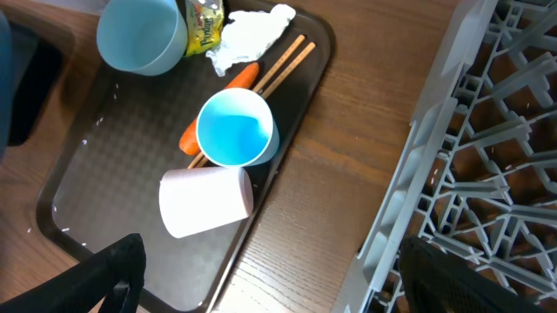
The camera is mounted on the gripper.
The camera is 33.2 cm above the table.
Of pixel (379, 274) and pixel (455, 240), pixel (379, 274) is higher.
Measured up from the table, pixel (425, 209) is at 1.5 cm.
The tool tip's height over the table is 23.6 cm.
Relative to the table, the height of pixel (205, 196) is 6.5 cm.
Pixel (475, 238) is 1.7 cm above the table.
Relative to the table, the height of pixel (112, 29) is 3.8 cm.
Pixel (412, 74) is 0.0 cm above the table.
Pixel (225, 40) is 1.9 cm above the table.
